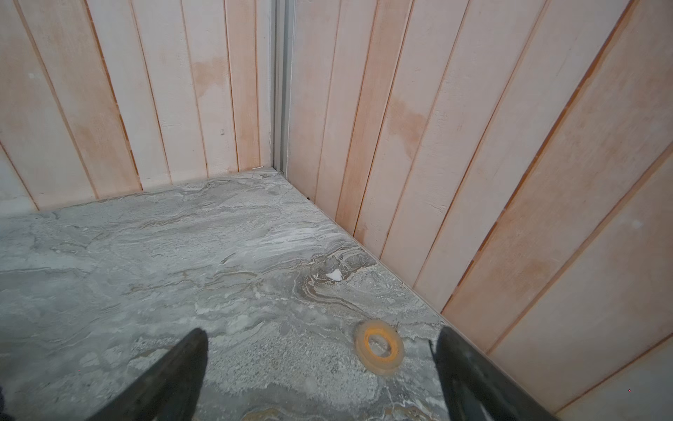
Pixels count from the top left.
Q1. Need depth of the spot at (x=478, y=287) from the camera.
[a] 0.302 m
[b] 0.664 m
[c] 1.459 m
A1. [a]

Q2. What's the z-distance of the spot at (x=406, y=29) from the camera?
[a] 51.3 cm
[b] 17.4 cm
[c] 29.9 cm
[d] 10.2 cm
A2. [c]

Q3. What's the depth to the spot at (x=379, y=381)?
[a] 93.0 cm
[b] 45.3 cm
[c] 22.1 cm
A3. [c]

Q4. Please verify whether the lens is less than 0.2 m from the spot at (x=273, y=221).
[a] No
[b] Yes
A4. [a]

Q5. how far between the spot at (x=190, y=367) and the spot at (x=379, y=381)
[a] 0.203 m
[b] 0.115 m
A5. [a]

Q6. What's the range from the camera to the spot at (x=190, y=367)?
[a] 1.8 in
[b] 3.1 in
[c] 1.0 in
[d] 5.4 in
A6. [b]

